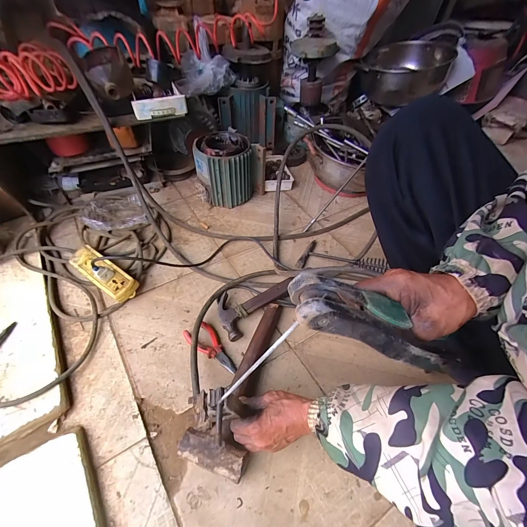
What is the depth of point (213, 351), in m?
0.535
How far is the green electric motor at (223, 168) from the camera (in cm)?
80.1
